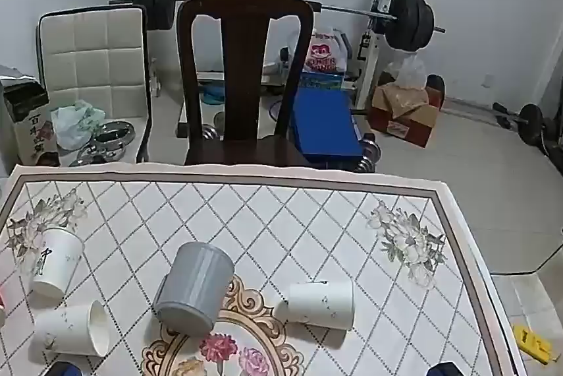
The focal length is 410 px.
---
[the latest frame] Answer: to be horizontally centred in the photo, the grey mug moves right.
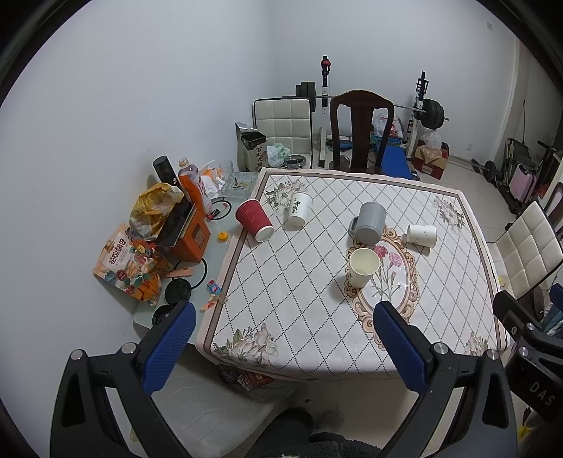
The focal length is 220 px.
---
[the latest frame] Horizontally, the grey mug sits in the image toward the right.
